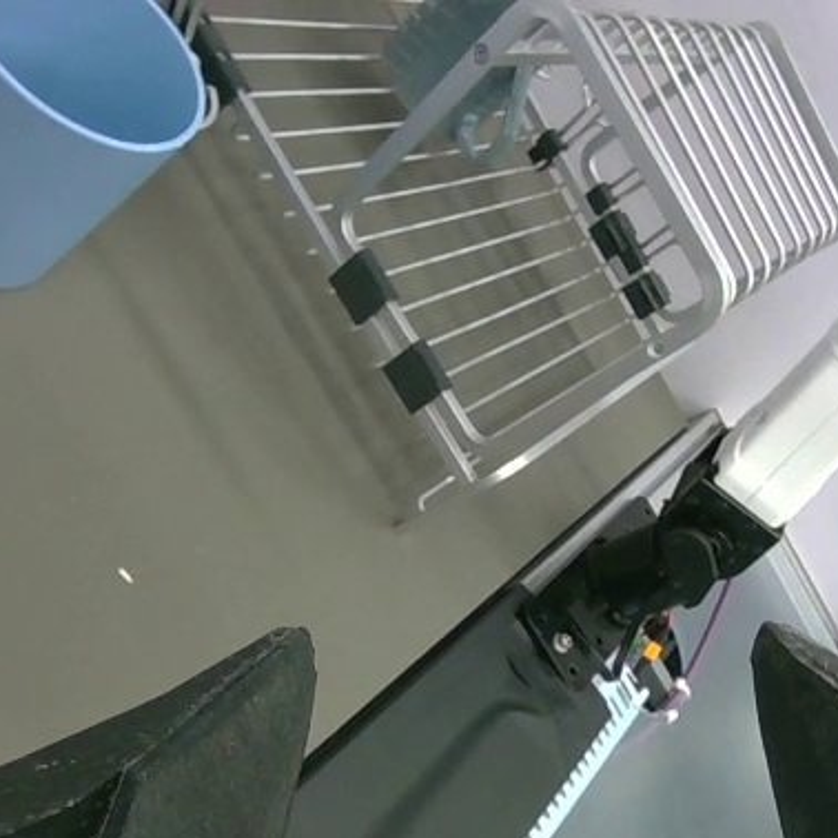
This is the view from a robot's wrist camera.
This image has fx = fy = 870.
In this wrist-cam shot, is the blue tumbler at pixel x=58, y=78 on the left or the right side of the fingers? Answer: left
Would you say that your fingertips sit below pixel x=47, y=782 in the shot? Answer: no
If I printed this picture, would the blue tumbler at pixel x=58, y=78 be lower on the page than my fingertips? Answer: no
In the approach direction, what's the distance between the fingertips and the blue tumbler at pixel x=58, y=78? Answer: 29.1 centimeters
